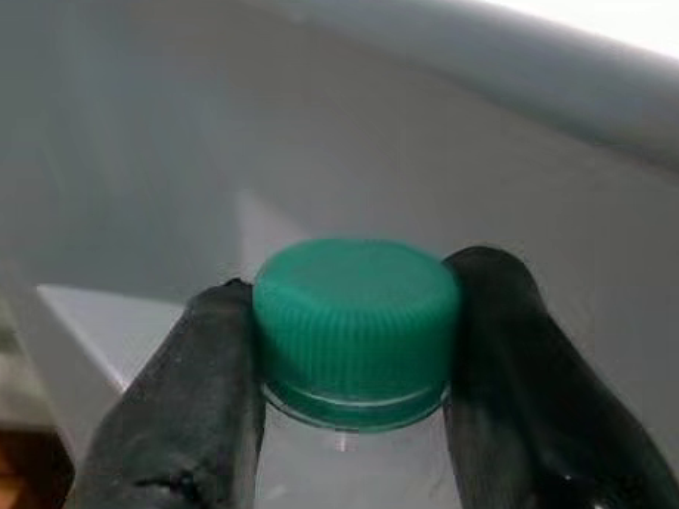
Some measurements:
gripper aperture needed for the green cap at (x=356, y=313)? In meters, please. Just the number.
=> 0.026
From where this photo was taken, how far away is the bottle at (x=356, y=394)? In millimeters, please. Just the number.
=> 78
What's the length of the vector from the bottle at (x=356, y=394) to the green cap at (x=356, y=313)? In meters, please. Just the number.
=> 0.011
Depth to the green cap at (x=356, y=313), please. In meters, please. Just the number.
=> 0.075
